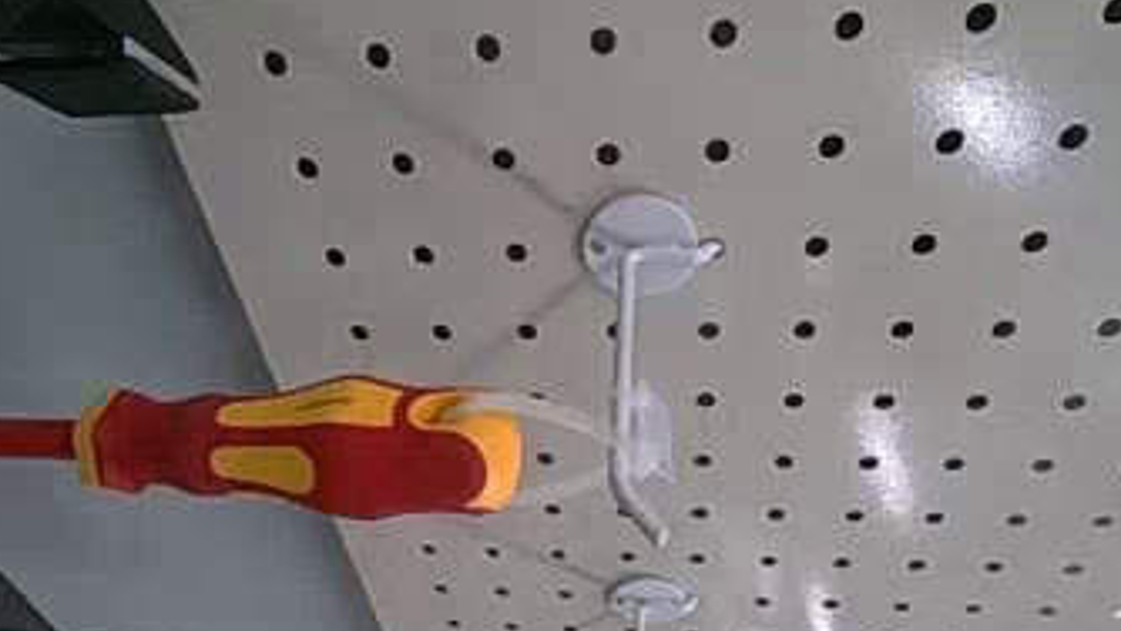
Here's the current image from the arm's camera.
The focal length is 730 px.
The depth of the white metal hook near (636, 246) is 208 millimeters.
